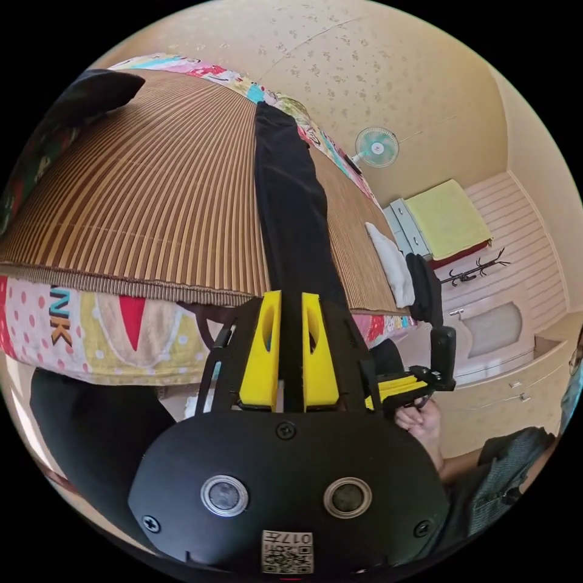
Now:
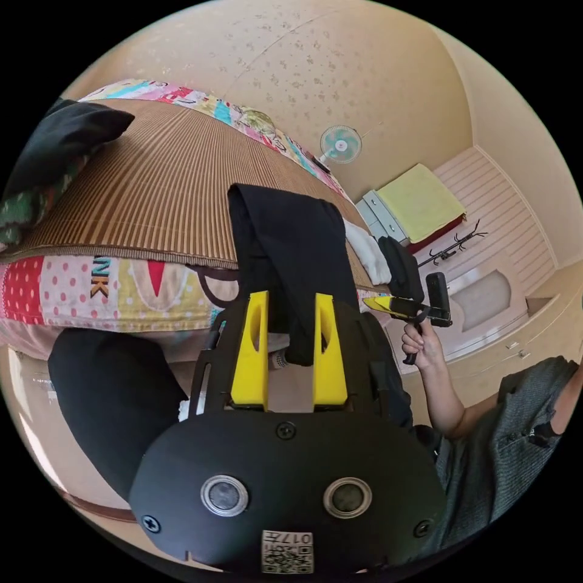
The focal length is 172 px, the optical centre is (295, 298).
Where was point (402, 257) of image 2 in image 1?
[429, 280]
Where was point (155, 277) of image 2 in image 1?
[130, 323]
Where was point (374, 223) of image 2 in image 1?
[398, 232]
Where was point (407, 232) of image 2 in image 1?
[431, 247]
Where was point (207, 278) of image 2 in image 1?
[210, 323]
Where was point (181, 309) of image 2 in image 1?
[171, 365]
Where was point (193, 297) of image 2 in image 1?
[188, 351]
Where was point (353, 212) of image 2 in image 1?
[382, 220]
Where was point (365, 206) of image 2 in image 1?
[392, 213]
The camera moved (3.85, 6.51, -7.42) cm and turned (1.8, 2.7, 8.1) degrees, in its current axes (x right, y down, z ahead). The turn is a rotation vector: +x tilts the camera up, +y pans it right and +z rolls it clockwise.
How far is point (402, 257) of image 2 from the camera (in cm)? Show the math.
In image 1: (429, 280)
Lens distortion: too large to triangulate
Depth by eye ≈ 82.4 cm
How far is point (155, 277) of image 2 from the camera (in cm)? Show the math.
In image 1: (130, 323)
Lens distortion: too large to triangulate
Depth by eye ≈ 16.4 cm
